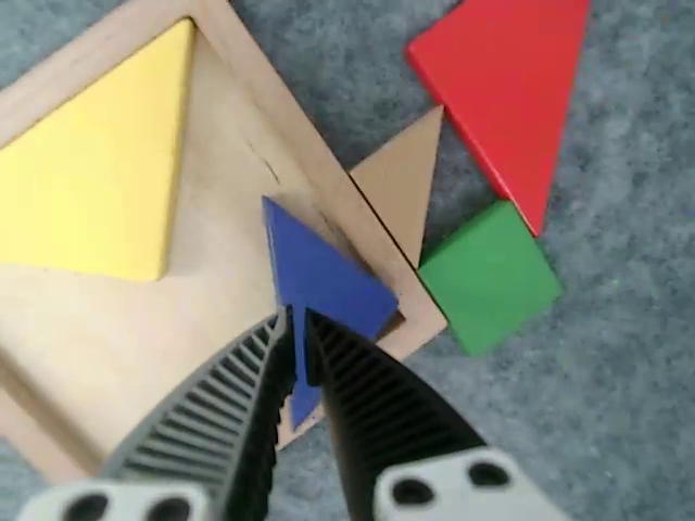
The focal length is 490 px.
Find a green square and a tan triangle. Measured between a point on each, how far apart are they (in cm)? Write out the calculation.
Green square: at (489, 277), depth ≈ 15.5 cm
Tan triangle: at (404, 179), depth ≈ 15.0 cm
Gap in the image plane ≈ 4.1 cm
Depth gap = 15.5 − 15.0 = 0.5 cm
Distance = √(gap in the image plane² + depth gap²) = √(4.1² + 0.5²) = 4.1 cm
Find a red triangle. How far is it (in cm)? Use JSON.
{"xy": [505, 81], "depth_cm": 14.3}
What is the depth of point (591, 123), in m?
0.155
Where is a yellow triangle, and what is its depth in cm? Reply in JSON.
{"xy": [99, 183], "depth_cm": 13.3}
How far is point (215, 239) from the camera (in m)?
0.148
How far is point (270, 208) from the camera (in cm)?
14.0
